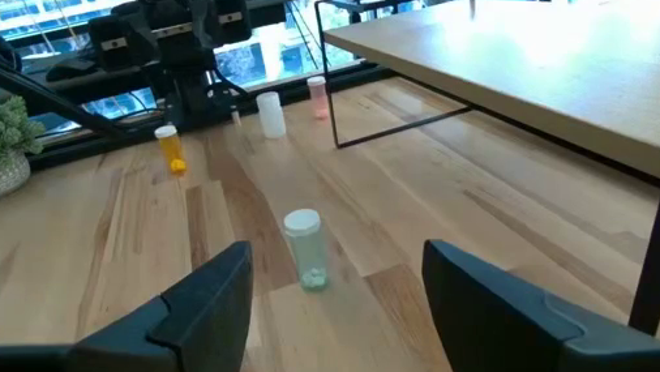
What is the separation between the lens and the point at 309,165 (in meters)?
0.520

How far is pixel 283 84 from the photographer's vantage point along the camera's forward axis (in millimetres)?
774

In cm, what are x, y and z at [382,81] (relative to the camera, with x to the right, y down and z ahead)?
(9.4, -18.8, 76.7)

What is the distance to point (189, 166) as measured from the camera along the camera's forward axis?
0.569 meters

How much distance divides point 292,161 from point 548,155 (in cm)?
28.9

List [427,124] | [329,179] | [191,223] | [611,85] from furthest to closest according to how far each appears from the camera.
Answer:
[427,124]
[329,179]
[191,223]
[611,85]

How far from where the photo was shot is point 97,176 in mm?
583

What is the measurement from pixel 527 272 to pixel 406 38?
0.219m

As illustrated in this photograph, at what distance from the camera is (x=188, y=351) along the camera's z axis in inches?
2.38

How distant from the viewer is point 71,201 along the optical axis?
1.729ft

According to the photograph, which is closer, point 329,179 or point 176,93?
point 329,179

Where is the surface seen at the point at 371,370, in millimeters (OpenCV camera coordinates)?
(25, 113, 262)

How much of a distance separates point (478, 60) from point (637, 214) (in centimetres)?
20.0

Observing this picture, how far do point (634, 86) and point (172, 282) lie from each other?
13.62 inches

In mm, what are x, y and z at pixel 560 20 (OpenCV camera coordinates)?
(186, -135, 351)

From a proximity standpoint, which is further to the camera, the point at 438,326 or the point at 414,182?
the point at 414,182

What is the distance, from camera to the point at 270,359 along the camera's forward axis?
27.7 centimetres

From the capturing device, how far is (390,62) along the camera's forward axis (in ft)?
1.123

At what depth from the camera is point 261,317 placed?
311mm

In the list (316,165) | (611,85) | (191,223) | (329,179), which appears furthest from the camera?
(316,165)

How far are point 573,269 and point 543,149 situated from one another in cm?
19.5

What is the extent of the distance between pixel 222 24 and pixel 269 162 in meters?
0.183

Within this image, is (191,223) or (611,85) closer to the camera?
(611,85)
